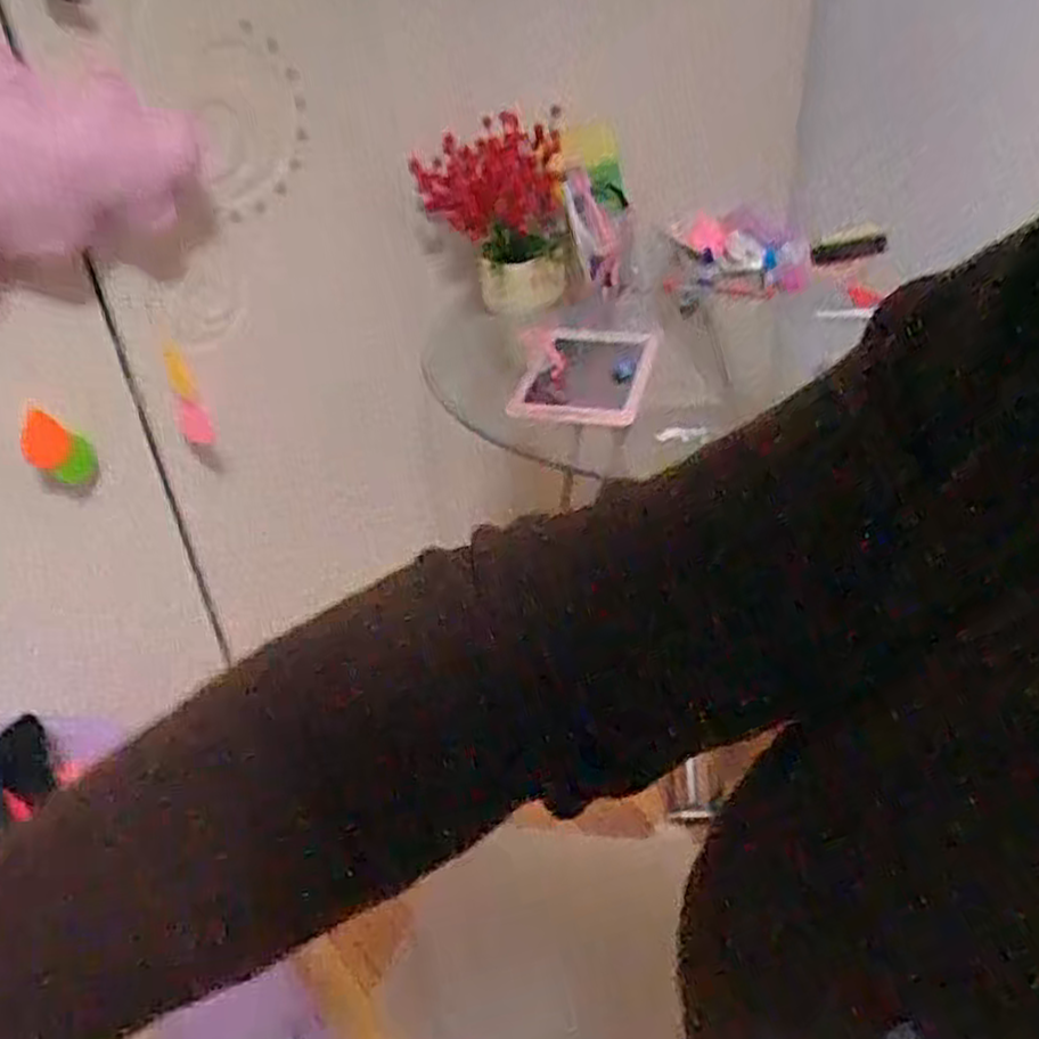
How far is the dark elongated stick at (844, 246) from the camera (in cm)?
114.4
